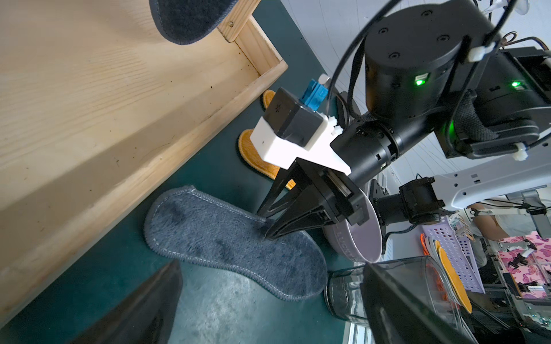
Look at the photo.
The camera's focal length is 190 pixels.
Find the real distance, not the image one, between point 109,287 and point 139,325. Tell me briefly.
In the real scene, point 109,287 and point 139,325 are separated by 11.7 cm, point to point.
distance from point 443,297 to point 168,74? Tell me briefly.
distance from point 443,297 to point 168,74 is roughly 38.6 cm
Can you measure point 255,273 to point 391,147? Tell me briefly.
Point 255,273 and point 391,147 sit about 19.5 cm from each other.
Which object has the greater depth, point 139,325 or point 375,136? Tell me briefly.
Seen from the camera, of point 139,325 and point 375,136 the further one is point 375,136.
